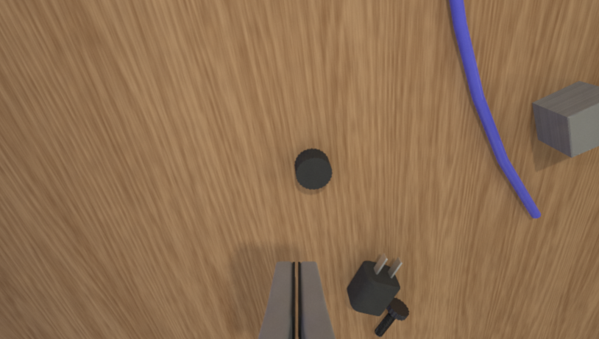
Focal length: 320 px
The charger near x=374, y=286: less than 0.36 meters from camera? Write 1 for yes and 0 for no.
1

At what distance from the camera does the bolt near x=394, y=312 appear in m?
About 0.268 meters from the camera.

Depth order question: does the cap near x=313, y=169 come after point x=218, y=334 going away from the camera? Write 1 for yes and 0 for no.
0

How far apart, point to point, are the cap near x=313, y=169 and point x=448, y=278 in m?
Best guess: 0.169 meters.

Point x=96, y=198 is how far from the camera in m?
Roughly 0.215 meters.

